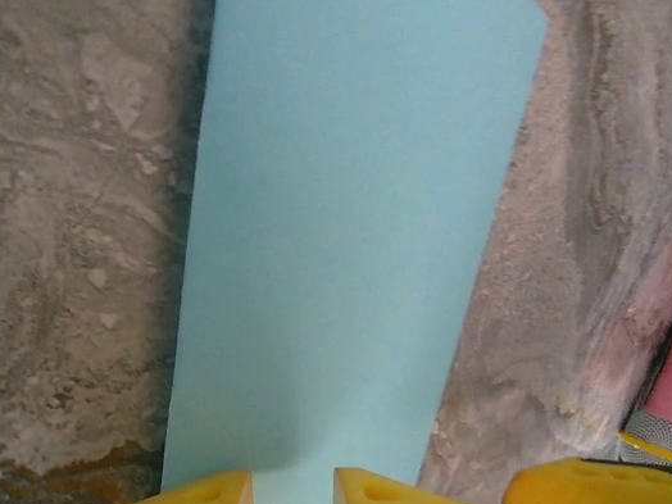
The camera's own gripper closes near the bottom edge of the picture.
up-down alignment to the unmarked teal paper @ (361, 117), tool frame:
up 64 millimeters
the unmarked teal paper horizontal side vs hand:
right
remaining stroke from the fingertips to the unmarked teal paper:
26 millimeters
